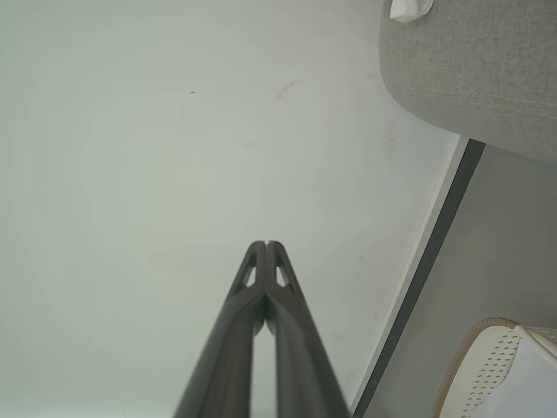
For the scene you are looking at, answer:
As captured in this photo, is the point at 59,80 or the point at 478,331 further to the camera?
the point at 59,80

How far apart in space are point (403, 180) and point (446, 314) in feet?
1.13

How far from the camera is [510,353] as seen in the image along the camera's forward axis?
0.40m

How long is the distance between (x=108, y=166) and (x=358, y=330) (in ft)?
2.43

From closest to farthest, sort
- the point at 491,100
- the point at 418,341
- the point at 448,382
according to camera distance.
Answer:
1. the point at 491,100
2. the point at 448,382
3. the point at 418,341

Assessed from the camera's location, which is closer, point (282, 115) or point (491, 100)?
point (491, 100)

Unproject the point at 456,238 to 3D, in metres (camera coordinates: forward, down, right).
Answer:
(0.664, 0.068, 0.417)

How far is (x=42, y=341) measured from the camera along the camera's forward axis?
27.56 inches

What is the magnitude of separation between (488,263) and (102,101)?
805mm

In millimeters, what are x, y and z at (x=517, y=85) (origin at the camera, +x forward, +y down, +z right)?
(188, -81, 156)

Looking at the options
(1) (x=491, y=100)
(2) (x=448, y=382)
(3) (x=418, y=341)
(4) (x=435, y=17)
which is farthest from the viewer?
(3) (x=418, y=341)

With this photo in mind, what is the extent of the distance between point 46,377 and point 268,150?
926 millimetres

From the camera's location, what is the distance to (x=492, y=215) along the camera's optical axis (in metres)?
0.58

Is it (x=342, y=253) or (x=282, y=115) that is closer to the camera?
(x=282, y=115)

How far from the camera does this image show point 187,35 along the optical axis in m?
0.48

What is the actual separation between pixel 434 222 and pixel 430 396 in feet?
1.45

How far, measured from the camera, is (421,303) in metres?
0.75

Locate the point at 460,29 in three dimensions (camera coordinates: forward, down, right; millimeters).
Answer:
(224, -138, 139)

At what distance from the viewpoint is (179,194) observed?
0.59m

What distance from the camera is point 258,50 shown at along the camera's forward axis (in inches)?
19.66

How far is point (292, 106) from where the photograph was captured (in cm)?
53.9

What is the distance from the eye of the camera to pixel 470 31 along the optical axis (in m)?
0.21

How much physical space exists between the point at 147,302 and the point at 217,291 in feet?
0.59
